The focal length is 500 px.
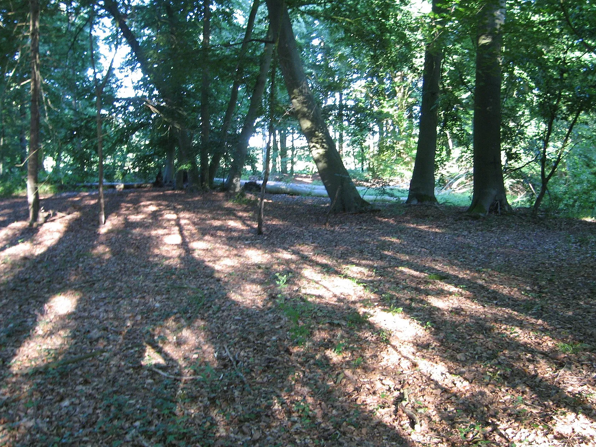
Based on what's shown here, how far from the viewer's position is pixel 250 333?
17.9ft

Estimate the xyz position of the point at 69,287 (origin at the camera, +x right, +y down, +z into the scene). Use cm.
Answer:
(-312, 87, 694)

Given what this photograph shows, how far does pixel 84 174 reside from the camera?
47.4 feet

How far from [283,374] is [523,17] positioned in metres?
6.94

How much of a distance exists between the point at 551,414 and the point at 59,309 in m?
5.40

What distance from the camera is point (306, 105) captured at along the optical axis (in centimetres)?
1125

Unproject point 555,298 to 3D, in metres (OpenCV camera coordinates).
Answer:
(3.08, 0.90, 5.89)

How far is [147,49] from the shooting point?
1330 cm

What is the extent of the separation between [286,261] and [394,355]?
337 centimetres

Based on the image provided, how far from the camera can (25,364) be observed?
16.2 feet

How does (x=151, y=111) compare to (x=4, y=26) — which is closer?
(x=4, y=26)

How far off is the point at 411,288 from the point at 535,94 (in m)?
6.44

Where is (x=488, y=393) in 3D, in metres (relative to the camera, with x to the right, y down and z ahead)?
(1.59, 1.41, 4.14)

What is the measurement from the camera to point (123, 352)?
5158 mm

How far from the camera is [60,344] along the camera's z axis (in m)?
5.32

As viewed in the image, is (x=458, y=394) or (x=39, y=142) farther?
(x=39, y=142)

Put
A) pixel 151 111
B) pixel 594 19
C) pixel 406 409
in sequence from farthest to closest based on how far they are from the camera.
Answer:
pixel 151 111 > pixel 594 19 > pixel 406 409

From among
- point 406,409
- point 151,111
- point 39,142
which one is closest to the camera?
point 406,409

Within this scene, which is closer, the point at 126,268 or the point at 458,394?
the point at 458,394

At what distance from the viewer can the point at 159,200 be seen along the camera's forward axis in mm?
13196

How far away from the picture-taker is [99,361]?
4.99 m

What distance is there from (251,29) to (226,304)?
10411 mm

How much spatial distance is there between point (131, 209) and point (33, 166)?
106 inches
